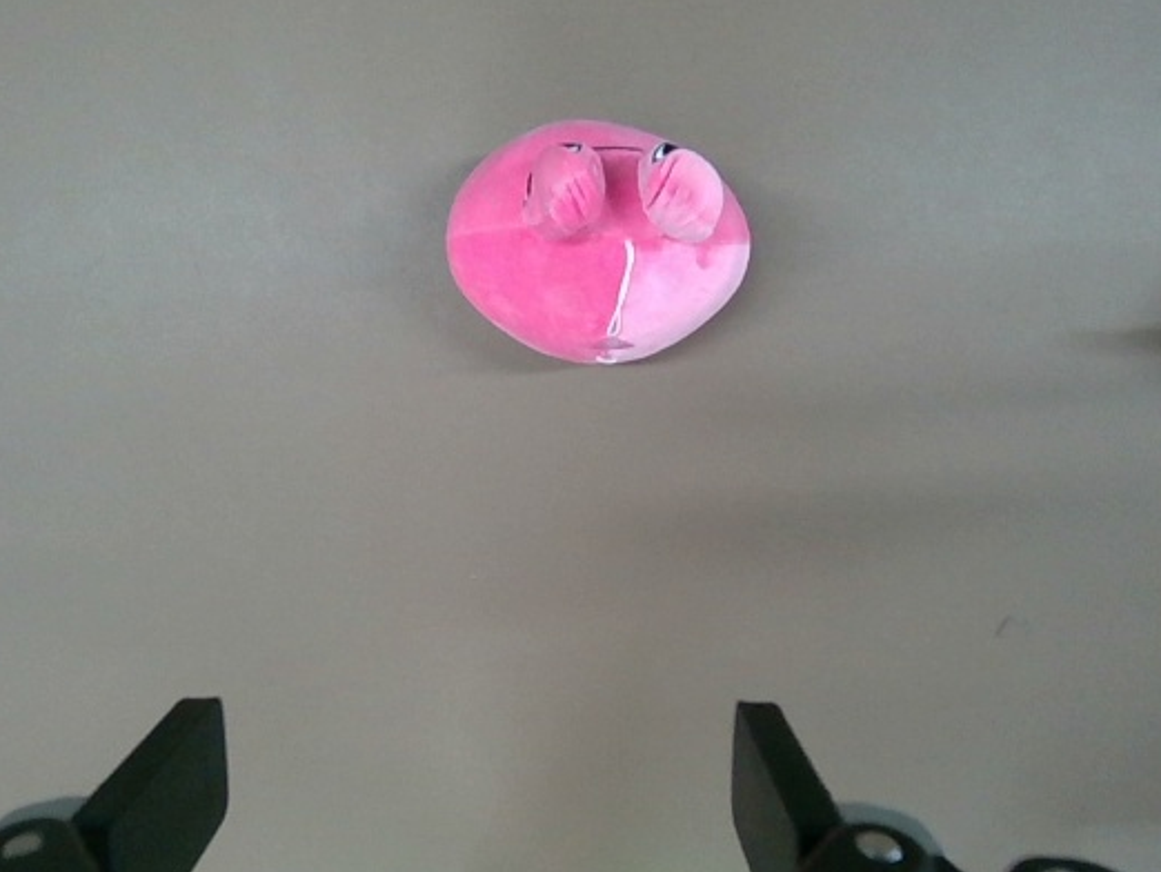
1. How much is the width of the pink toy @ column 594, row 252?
It measures about 18.3 cm.
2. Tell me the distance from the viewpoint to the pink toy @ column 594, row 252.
Looks like 48.9 cm.
